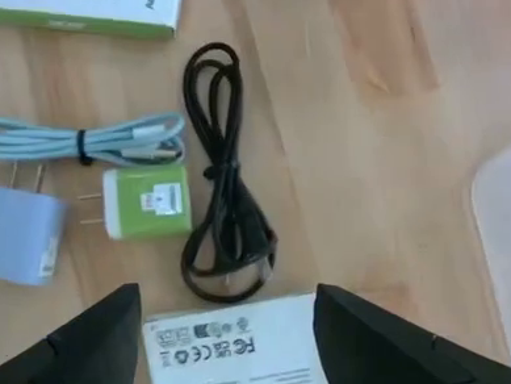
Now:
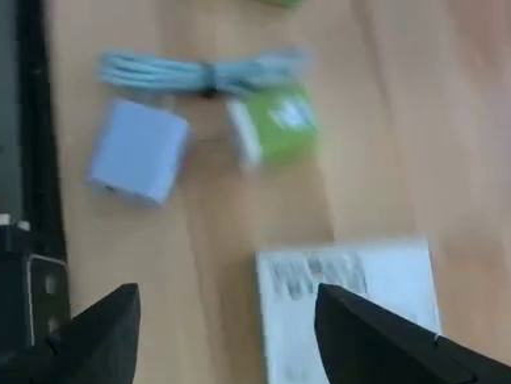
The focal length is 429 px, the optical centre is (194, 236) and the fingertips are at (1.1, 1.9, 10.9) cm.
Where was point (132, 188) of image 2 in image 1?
[4, 277]
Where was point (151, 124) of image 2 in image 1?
[17, 206]
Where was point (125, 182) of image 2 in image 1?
out of view
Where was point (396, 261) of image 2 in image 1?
[281, 318]
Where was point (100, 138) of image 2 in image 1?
out of view
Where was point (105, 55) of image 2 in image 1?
out of view
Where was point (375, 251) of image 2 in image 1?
[259, 311]
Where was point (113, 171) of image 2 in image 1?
out of view
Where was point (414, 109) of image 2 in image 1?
[306, 147]
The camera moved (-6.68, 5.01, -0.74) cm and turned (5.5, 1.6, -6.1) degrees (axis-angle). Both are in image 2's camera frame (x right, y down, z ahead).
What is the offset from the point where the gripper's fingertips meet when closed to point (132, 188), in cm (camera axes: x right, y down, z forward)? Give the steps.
In image 1: (4, 277)
Lens distortion: small
Corrected for the turn = (4, 277) rotated by (-5.5, -1.6, 6.1) degrees = (-18, 298)
Shift in x = -18 - 132 = -150 px
Pixels from centre = -18 - 194 = -212 px
Depth = (focal length * move right - pixels from centre * move ahead) / shift = (429 * (-6.68) - (-212) * (-0.74)) / (-150) = (-2865.72 - 156.88) / (-150) = -3022.6 / (-150) = 20.2 cm
Right of the camera = (x - centre x) * depth / focal length = (132 - 194) * 20.2 / 429 = -2.9 cm
Down from the camera = (y - centre y) * depth / focal length = (188 - 236) * 20.2 / 429 = -2.3 cm
Offset = (right, down, depth) - fingertips = (-2.9, -2.3, 20.2) - (1.1, 1.9, 10.9) = (-4.0, -4.2, 9.3) cm
Is that point where the fingertips would close? no
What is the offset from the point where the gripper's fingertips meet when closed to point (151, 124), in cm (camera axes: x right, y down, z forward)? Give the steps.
In image 1: (17, 206)
Lens distortion: small
Corrected for the turn = (17, 206) rotated by (-5.5, -1.6, 6.1) degrees = (6, 228)
Shift in x = 6 - 151 = -145 px
Pixels from centre = 6 - 194 = -188 px
Depth = (focal length * move right - pixels from centre * move ahead) / shift = (429 * (-6.68) - (-188) * (-0.74)) / (-145) = (-2865.72 - 139.12) / (-145) = -3004.84 / (-145) = 20.7 cm
Right of the camera = (x - centre x) * depth / focal length = (151 - 194) * 20.7 / 429 = -2.1 cm
Down from the camera = (y - centre y) * depth / focal length = (124 - 236) * 20.7 / 429 = -5.4 cm
Offset = (right, down, depth) - fingertips = (-2.1, -5.4, 20.7) - (1.1, 1.9, 10.9) = (-3.2, -7.3, 9.8) cm
Is that point where the fingertips would close? no
